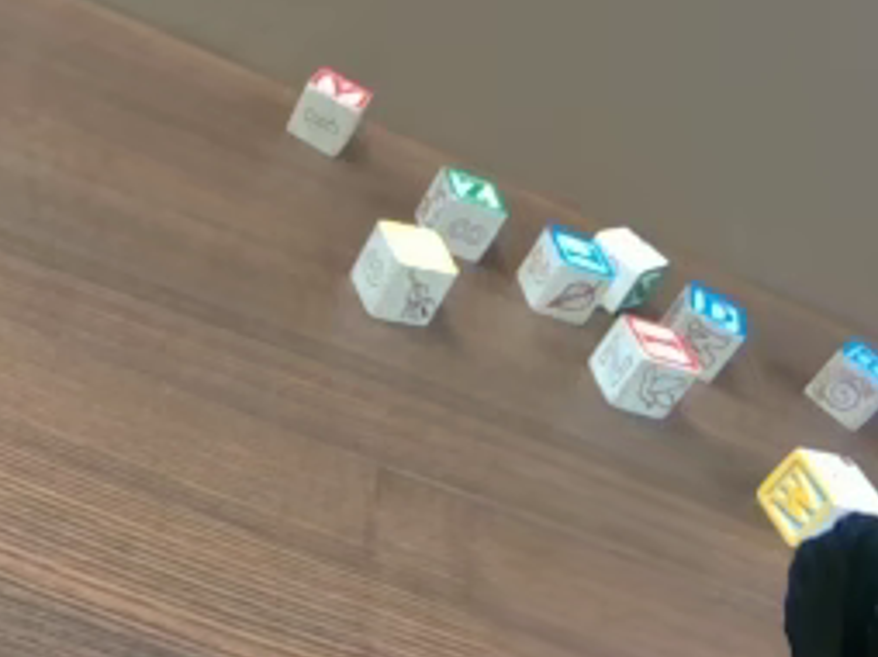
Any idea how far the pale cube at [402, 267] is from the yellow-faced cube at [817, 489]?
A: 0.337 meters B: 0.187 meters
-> B
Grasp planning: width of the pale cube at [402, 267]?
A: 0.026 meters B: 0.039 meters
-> B
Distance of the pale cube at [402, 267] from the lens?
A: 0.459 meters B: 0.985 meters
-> A
